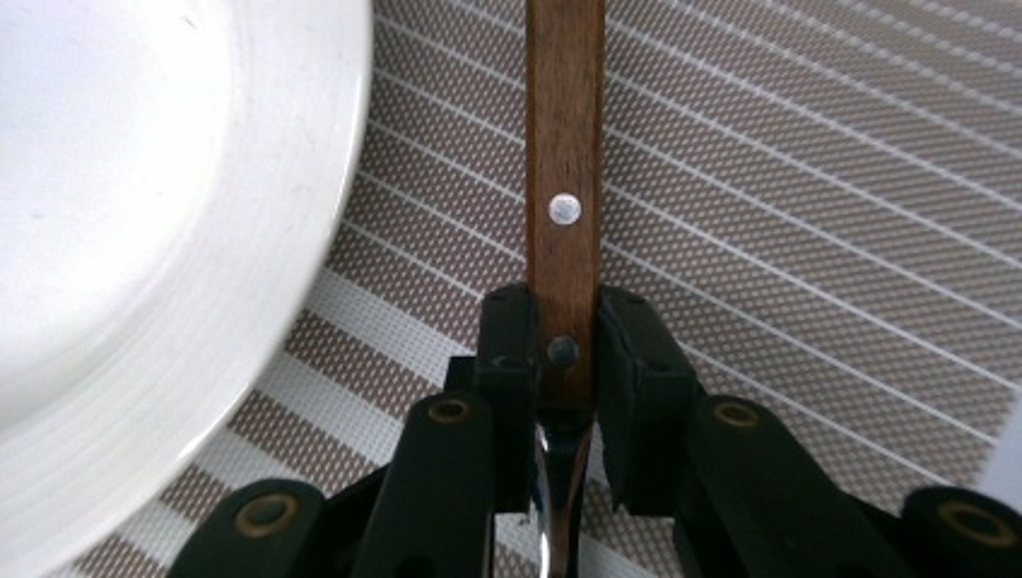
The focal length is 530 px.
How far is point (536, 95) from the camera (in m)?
0.09
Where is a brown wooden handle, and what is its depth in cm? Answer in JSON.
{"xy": [570, 97], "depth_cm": 8.4}
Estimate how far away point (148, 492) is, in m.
0.09
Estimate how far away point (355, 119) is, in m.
0.10
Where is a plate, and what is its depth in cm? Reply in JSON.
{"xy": [186, 104], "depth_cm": 13.2}
